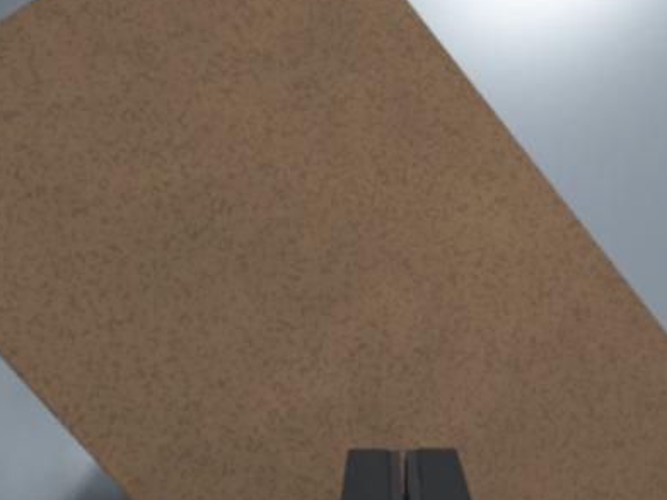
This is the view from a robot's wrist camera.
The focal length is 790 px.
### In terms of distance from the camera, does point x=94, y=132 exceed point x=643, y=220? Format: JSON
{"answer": false}

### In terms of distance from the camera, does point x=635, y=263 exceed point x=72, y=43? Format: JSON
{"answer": true}

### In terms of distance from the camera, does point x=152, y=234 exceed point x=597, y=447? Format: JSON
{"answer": false}

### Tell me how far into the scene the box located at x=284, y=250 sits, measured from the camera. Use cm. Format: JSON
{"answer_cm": 18.2}

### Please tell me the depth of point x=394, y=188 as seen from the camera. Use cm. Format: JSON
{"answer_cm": 19.1}

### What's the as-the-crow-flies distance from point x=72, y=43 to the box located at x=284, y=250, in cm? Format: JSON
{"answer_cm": 6.5}

